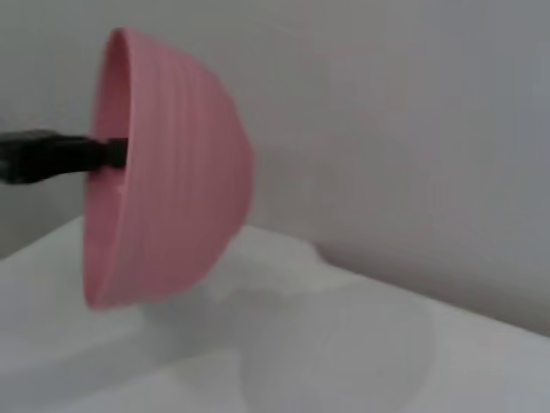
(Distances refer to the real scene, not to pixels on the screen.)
A straight line from pixel (307,255) to pixel (88,385) would be 236 millimeters long.
The photo places pixel (137,379) at a depth of 445 millimeters.
The distance between the lens and pixel (307,255) is 542 millimeters.
The distance from pixel (185,385) to pixel (137,379) is 47 millimeters.
From the lens, pixel (88,385) is about 453 millimeters away.
From the viewpoint of this photo, pixel (185,385) is 428 millimeters away.
